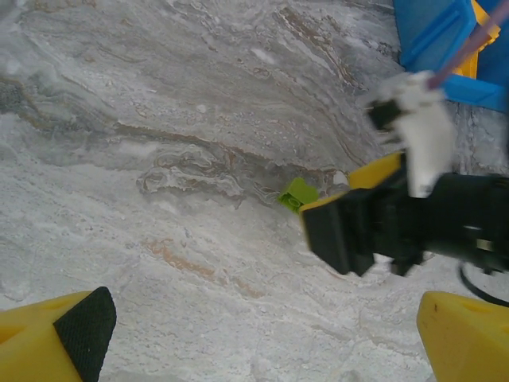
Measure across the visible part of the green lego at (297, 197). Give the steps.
Actual size ≈ 3.4 cm
Endpoints: (288, 208), (309, 185)
Size in the image = √((309 - 288)² + (208 - 185)²) = 31 px
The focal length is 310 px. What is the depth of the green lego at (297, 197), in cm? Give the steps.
Distance = focal length · actual size / size in the image = 310 · 3.4 / 31 = 34.0 cm
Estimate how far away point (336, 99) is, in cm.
40.6
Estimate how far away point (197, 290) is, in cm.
28.7
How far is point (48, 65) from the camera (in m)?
0.30
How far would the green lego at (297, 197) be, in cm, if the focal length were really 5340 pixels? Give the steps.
Distance = focal length · actual size / size in the image = 5340 · 3.4 / 31 = 585.7 cm
